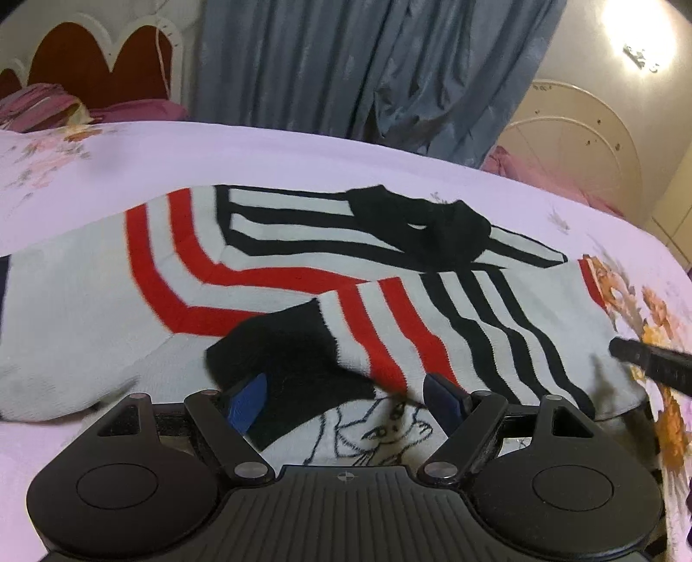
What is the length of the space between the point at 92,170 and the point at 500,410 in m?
0.404

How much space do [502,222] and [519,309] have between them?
15.3 centimetres

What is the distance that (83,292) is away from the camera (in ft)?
0.518

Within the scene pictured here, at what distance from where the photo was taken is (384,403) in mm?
169

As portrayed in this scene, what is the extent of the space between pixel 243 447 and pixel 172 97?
1.577m

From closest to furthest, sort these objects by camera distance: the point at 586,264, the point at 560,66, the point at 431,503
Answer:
the point at 431,503 < the point at 586,264 < the point at 560,66

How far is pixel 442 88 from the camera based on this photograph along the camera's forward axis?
105.8 cm

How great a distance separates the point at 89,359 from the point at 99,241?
0.104m

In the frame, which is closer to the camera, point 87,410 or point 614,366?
point 87,410

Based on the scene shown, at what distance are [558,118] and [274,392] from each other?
6.072 feet

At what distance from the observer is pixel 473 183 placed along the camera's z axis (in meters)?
0.407

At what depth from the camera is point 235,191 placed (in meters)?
0.253

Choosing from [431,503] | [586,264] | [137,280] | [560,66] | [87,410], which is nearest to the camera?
[431,503]

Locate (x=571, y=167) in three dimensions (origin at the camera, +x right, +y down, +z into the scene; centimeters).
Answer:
(130.1, -75.8, 140.6)

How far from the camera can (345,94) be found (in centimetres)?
117.4

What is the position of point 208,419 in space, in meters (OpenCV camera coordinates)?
(-0.039, 0.034, 0.081)

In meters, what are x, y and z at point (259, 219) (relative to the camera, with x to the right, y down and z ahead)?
(-0.068, -0.062, 0.241)

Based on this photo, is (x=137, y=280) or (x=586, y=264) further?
(x=586, y=264)

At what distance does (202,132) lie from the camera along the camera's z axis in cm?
35.0

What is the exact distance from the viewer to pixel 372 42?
39.60 inches

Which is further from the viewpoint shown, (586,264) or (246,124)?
(246,124)

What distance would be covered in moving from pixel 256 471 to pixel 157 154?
0.365 meters

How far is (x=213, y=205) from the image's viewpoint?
235mm
